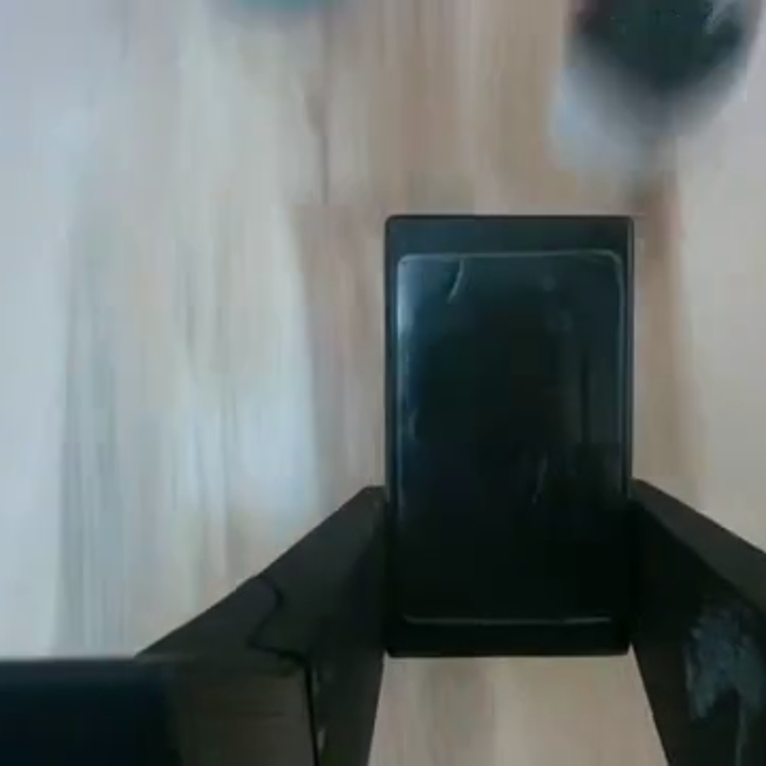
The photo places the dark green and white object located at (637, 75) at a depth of 12 cm.
